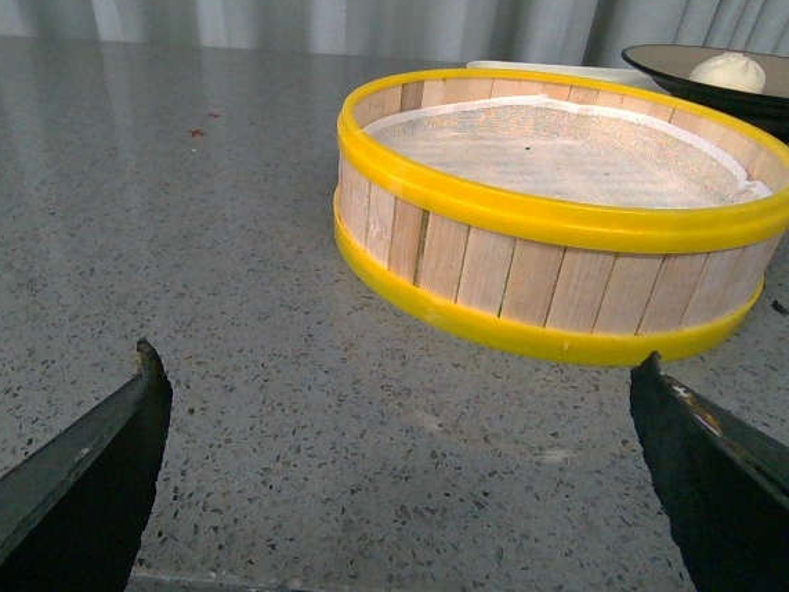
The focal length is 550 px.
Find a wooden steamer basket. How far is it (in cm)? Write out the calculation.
Pixel: (517, 273)
Opposite edges: (339, 181), (772, 253)
Size in the image = sqrt((772 - 339)**2 + (253 - 181)**2) = 439 px
Actual size ~ 18.2 cm
Distance from the camera = focal length * actual size / size in the image = 550 * 18.2 / 439 = 22.8 cm
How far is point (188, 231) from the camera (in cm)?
29.9
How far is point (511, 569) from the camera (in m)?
0.147
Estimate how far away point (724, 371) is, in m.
0.221
